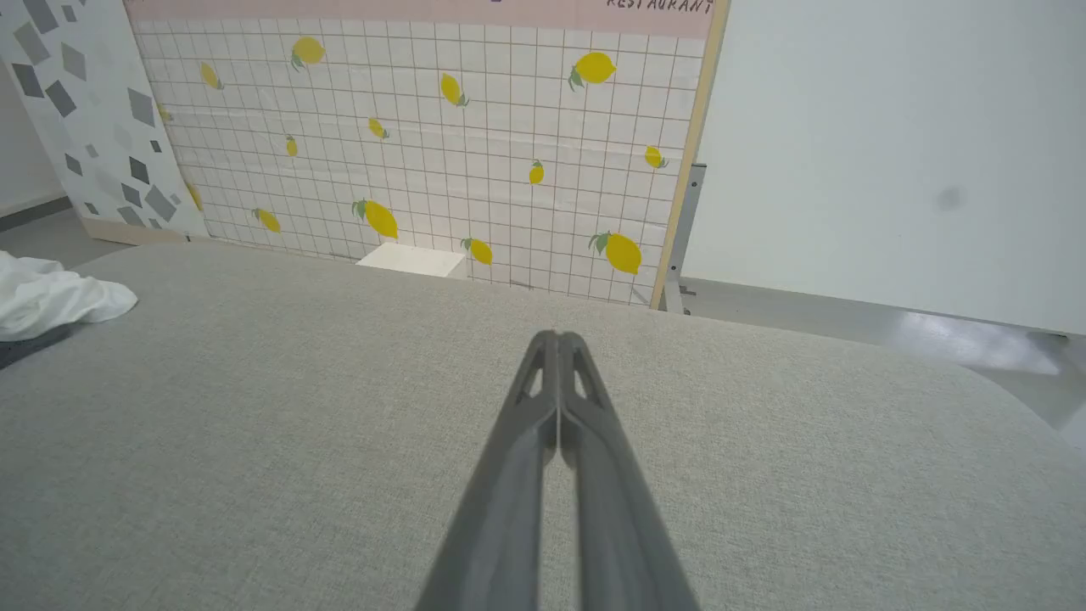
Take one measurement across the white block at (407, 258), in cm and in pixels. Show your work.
Real size: about 22.5 cm
Opposite edges: (370, 253), (466, 267)
Apparent size = sqrt((466 - 370)^2 + (267 - 253)^2) = 97 px
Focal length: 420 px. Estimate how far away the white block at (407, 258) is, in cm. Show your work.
Depth = focal length * real size / apparent size = 420 * 22.5 / 97 = 97.4 cm
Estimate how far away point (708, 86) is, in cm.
68.5
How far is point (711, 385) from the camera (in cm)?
33.7
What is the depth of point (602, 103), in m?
0.732
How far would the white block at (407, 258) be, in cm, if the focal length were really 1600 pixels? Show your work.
Depth = focal length * real size / apparent size = 1600 * 22.5 / 97 = 371.1 cm
